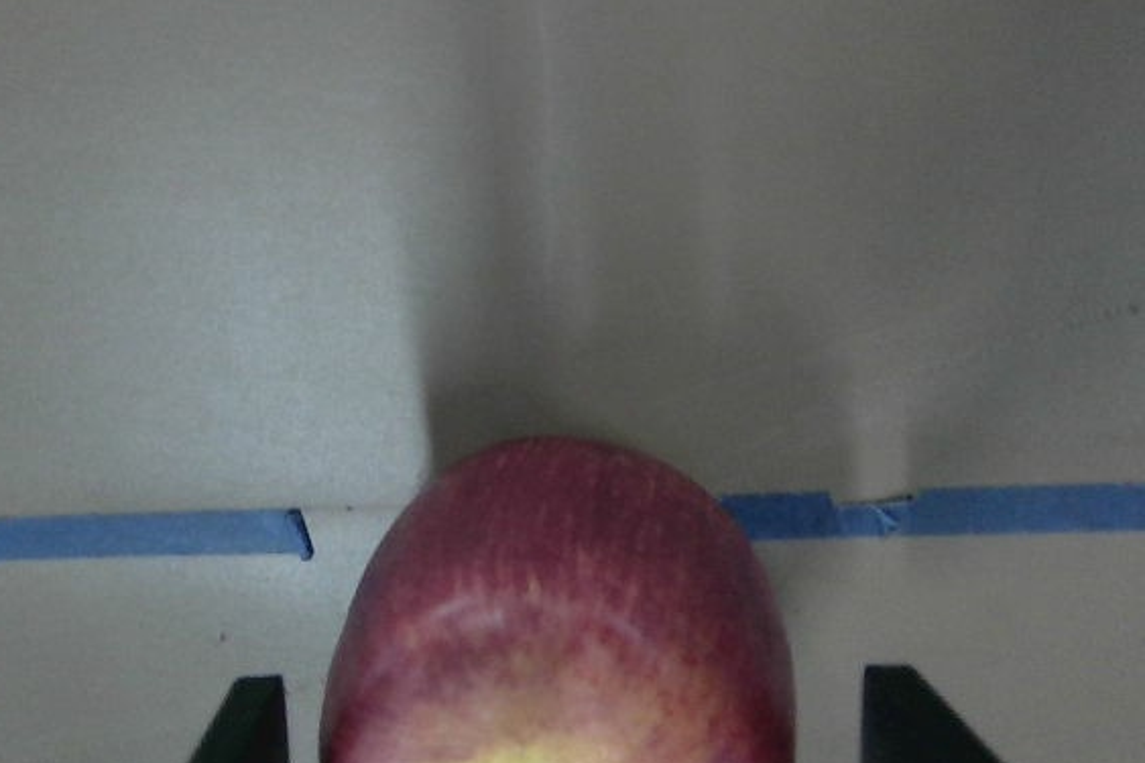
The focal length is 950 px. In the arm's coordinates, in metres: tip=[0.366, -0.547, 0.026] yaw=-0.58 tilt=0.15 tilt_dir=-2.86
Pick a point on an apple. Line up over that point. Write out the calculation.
Apple: pixel (564, 666)
Spot straight below the gripper: (567, 692)
Offset right in the picture ≈ 0.000 m
Offset up in the picture ≈ 0.025 m
Picture right, in the arm's axes = (cos(yaw), sin(yaw)) = (cos(-0.58), sin(-0.58)) = (0.836, -0.548)
Picture up, in the arm's axes = (-sin(yaw), cos(yaw)) = (0.548, 0.836)
Move = offset right × picture right + offset up × picture up = 0.000 × (0.836, -0.548) + 0.025 × (0.548, 0.836) = (0.014, 0.021) m
New position = tip + move = (0.366, -0.547) + (0.014, 0.021) = (0.380, -0.526) m
Distance to move = √(0.014² + 0.021²) = 0.025 m
Lined up before the move (within 0.02 m)? 0.025 ≥ 0.02, so no
